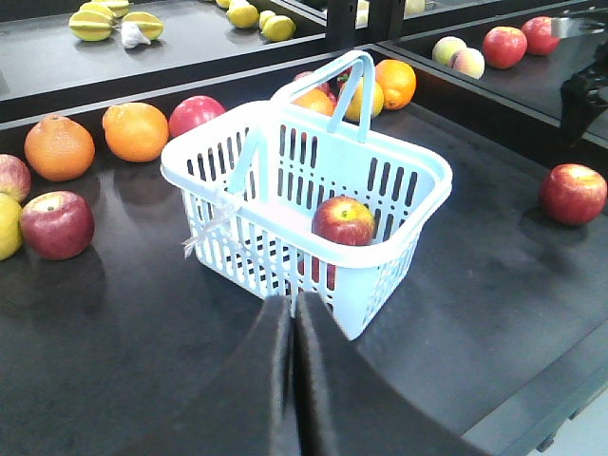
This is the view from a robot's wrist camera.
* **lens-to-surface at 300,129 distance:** 23 inches
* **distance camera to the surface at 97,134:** 30 inches
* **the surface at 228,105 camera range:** 35 inches
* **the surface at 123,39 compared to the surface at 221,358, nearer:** the surface at 221,358
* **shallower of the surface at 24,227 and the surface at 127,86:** the surface at 24,227
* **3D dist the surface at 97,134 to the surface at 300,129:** 15 inches
